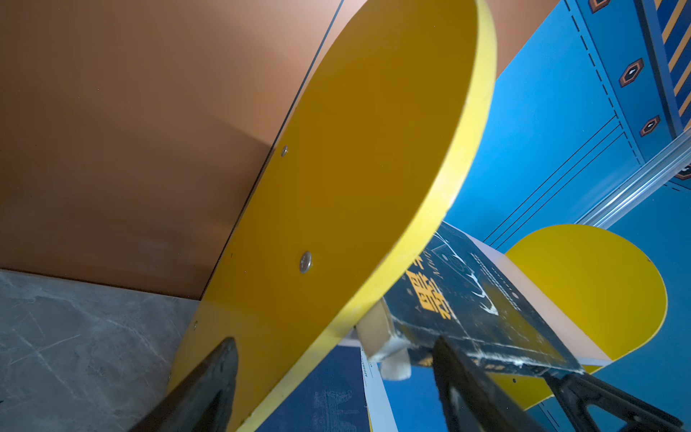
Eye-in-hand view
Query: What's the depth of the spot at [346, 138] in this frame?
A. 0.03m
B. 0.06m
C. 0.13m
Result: C
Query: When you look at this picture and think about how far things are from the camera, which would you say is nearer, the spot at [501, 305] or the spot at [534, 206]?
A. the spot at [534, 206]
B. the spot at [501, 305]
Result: B
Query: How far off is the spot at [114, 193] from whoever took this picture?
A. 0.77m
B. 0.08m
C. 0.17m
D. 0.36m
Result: D
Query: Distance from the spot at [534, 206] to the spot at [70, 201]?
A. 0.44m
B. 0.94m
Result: B
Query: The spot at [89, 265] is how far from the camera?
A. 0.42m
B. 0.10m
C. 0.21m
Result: A
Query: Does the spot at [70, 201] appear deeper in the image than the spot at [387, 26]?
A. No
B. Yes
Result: B
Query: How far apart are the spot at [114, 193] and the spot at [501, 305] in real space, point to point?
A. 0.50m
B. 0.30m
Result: A
